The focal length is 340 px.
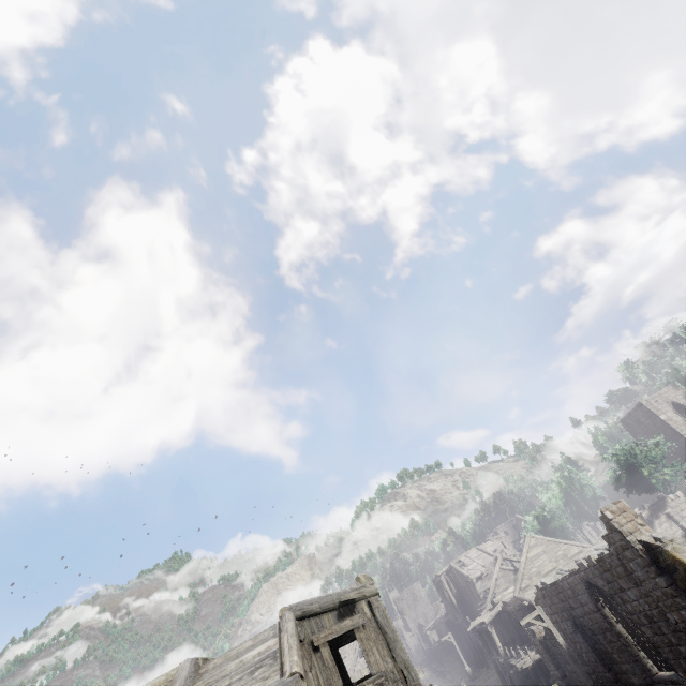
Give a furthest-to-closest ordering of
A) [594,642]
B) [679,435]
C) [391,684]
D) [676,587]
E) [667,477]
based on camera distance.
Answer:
[679,435]
[667,477]
[594,642]
[676,587]
[391,684]

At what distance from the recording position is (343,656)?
155 feet

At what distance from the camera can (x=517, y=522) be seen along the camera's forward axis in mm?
59594

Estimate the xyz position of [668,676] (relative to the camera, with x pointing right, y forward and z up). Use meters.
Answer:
(14.17, 14.94, -14.54)

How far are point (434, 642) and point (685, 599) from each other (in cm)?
6833

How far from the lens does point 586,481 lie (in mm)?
42344

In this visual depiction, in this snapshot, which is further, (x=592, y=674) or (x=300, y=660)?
(x=592, y=674)

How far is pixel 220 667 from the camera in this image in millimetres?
7895

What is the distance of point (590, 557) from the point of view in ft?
54.5

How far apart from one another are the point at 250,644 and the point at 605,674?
2127 cm

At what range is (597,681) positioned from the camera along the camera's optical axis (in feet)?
62.4

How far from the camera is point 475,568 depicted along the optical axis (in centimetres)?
4506

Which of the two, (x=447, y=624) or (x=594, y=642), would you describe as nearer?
(x=594, y=642)

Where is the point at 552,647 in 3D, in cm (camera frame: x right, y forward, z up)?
(1347, 2205, -1960)

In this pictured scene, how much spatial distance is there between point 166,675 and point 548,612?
2319cm

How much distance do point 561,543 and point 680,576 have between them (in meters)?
21.6

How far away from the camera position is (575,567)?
18266 millimetres

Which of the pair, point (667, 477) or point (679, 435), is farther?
point (679, 435)

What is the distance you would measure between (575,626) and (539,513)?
26455 millimetres

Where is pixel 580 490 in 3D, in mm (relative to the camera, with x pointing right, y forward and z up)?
(27947, 40375, -17349)

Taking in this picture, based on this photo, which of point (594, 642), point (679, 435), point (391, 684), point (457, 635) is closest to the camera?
point (391, 684)

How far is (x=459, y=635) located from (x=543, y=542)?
97.9 ft

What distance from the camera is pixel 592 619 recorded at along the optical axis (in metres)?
18.0
